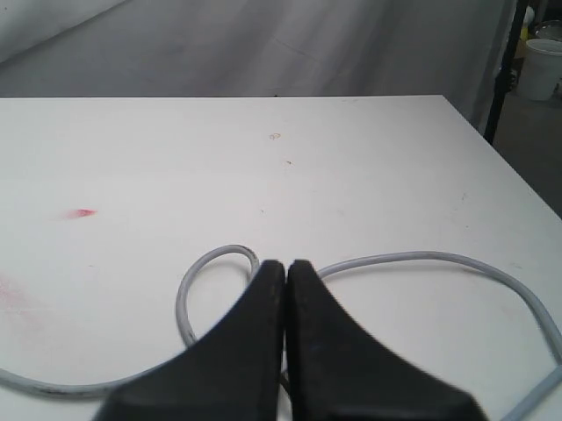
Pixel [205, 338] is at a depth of 3 inches.
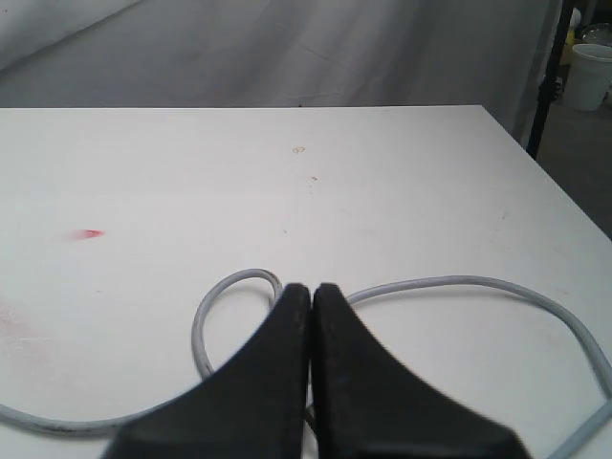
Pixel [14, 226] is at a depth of 17 inches.
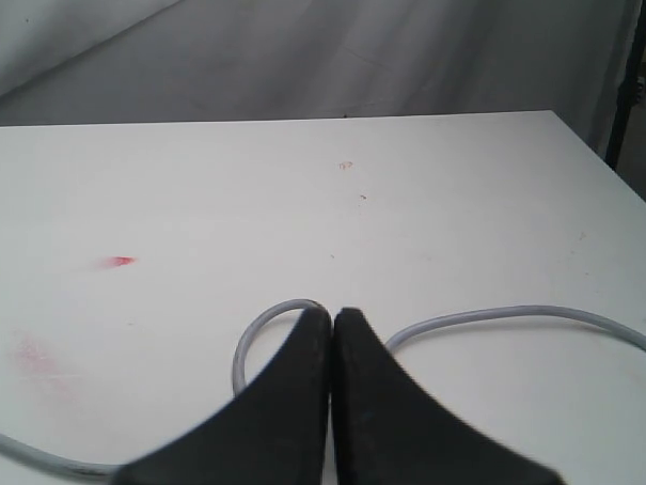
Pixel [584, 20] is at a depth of 34 inches.
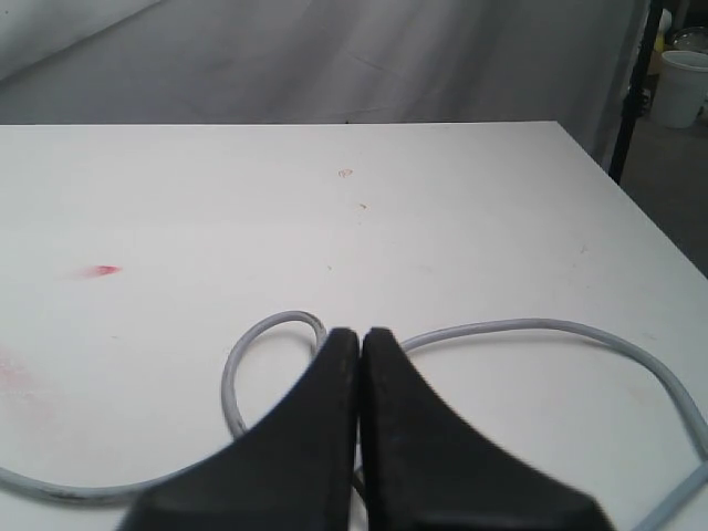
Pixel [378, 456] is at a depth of 3 inches.
